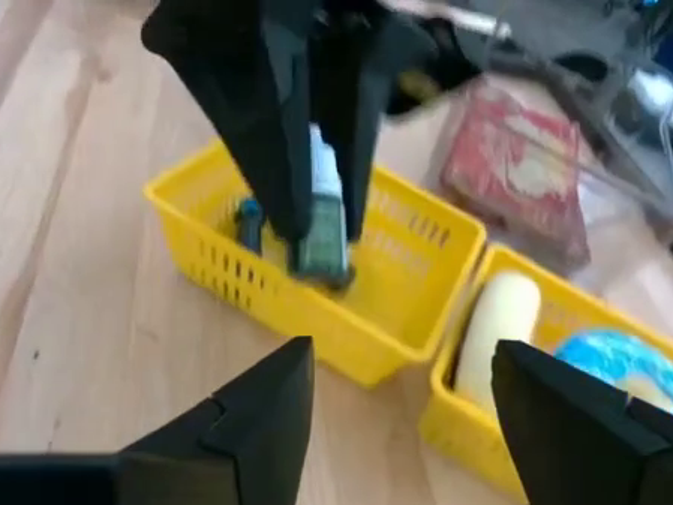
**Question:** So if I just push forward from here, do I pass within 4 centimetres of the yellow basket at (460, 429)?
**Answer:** nope

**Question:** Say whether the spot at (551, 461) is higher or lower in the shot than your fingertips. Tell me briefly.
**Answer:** In the shot, the spot at (551, 461) appears lower than the fingertips.

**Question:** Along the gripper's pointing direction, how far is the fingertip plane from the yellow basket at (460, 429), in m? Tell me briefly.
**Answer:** The approach-axis offset between the TCP and the yellow basket at (460, 429) is 0.080 metres.

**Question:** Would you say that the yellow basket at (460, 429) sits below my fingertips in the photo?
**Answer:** Yep.

